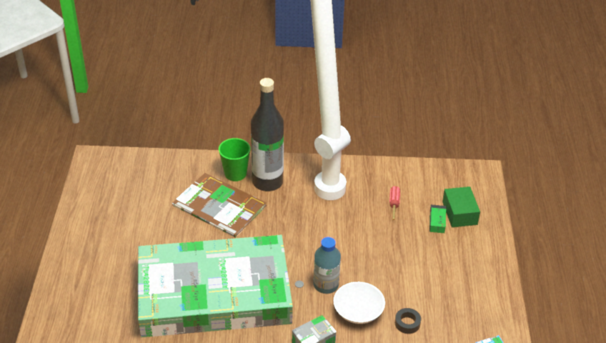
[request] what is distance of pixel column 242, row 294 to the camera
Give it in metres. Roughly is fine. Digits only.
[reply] 2.0
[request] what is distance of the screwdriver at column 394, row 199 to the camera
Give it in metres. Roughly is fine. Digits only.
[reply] 2.3
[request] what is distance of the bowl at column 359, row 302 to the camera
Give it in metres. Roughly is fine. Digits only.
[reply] 2.1
